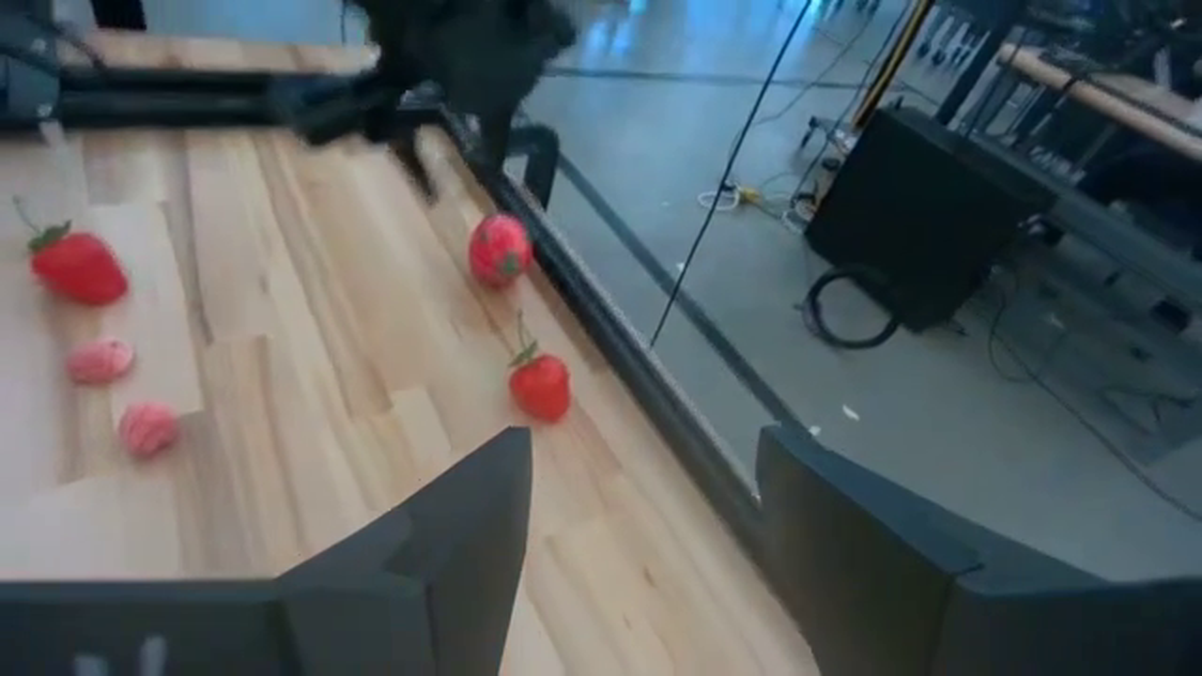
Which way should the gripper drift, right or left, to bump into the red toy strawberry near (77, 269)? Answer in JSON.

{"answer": "left"}

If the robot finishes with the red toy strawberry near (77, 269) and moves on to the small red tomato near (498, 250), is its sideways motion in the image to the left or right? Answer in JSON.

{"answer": "right"}

